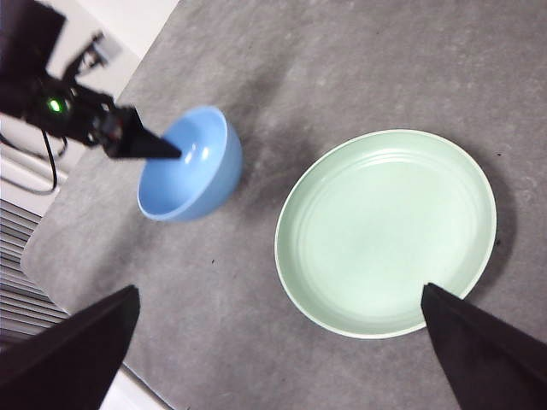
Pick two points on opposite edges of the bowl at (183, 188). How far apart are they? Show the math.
Actual size ≈ 12.7 cm
Edge pixels: (159, 220), (227, 121)
Apparent size = √((227 - 159)² + (220 - 121)²) = 120 px
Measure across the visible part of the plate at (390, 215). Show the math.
Actual size ≈ 19.4 cm
Edge pixels: (292, 300), (477, 164)
Apparent size = √((477 - 292)² + (300 - 164)²) = 230 px
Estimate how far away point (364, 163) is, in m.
0.394
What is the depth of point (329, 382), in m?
0.327
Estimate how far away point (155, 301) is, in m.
0.482
